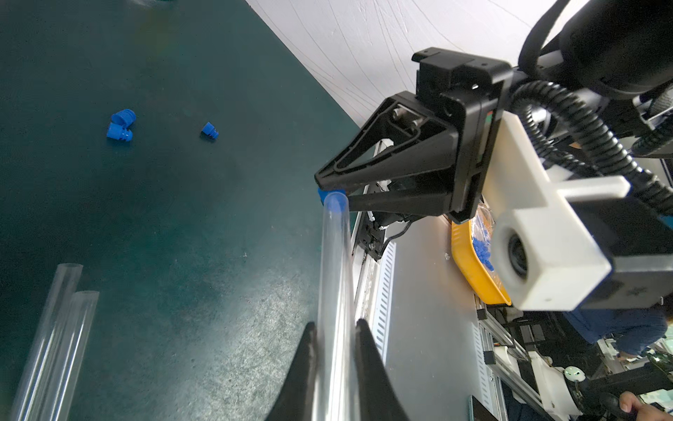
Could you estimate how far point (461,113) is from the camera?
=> 13.2 centimetres
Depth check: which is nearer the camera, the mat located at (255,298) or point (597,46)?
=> point (597,46)
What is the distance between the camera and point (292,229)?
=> 38.6 centimetres
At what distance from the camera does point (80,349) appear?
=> 19.3 centimetres
